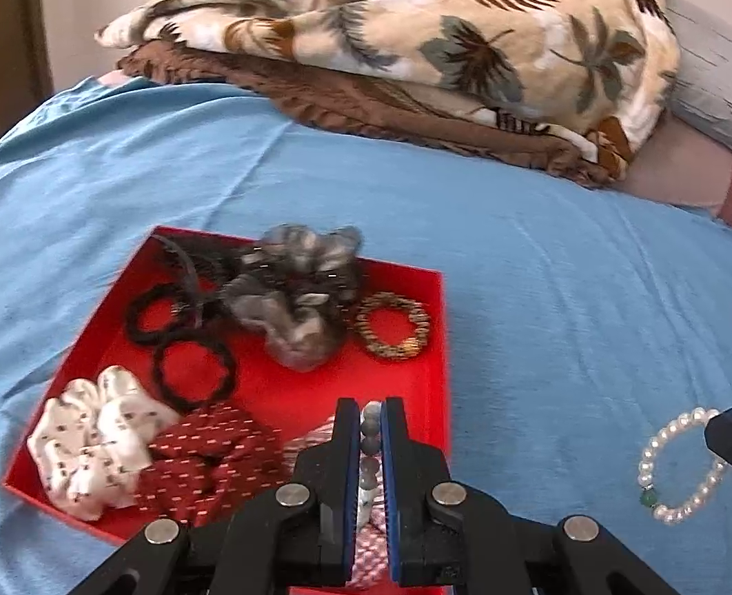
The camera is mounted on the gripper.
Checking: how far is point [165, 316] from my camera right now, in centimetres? I'd say 28 centimetres.
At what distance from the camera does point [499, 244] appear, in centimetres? Point [499, 244] sits about 41 centimetres away.
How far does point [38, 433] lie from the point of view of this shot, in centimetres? The depth is 17 centimetres.
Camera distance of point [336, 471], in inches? Roughly 3 inches from the viewpoint.
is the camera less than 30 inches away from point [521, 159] yes
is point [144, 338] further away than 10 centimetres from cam yes
